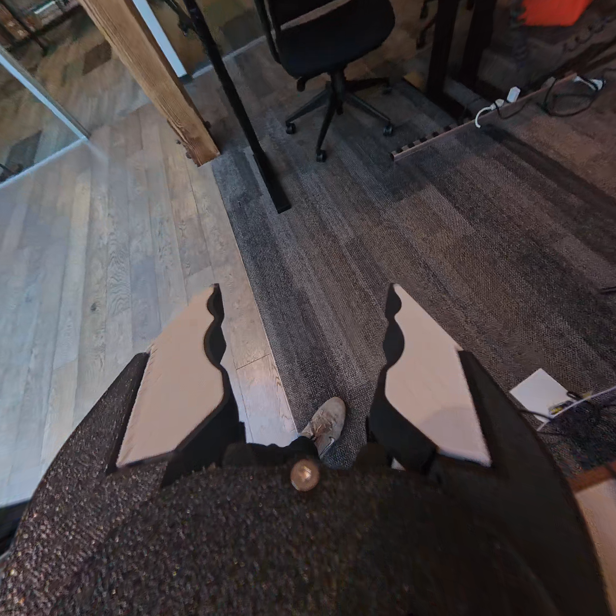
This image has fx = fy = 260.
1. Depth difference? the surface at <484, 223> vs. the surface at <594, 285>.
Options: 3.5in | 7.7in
7.7in
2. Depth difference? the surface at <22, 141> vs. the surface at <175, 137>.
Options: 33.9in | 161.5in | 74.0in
33.9in
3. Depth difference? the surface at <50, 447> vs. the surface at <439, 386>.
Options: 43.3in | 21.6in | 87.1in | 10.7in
43.3in
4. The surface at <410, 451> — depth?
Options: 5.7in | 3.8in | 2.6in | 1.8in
2.6in
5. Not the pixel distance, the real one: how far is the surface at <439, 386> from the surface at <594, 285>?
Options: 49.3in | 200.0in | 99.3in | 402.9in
49.3in
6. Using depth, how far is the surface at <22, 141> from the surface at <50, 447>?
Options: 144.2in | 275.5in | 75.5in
144.2in
